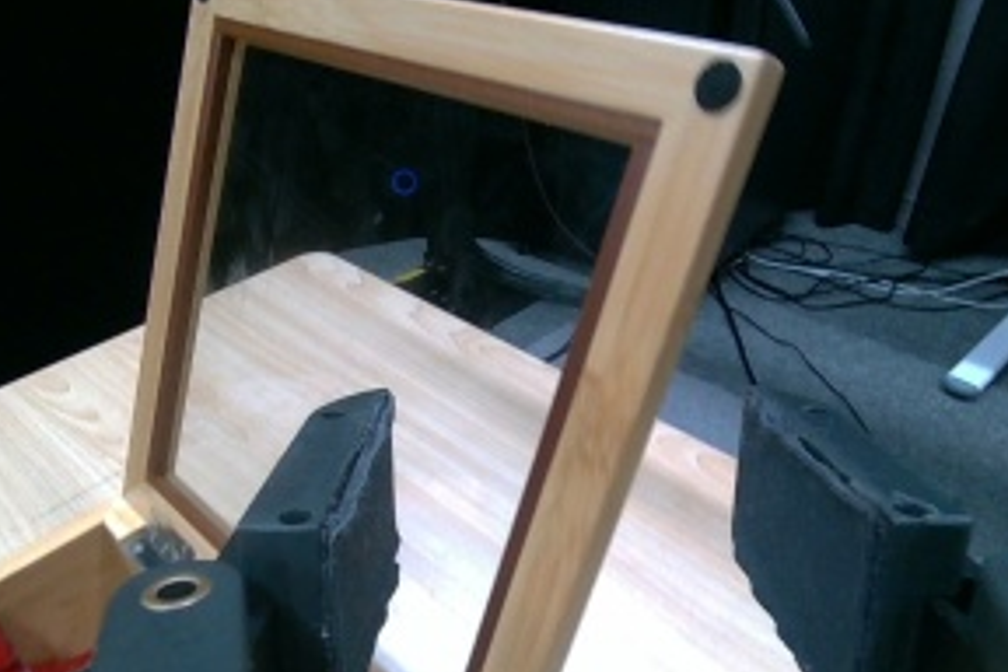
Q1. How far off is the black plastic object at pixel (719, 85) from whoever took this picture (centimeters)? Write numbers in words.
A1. sixteen centimetres

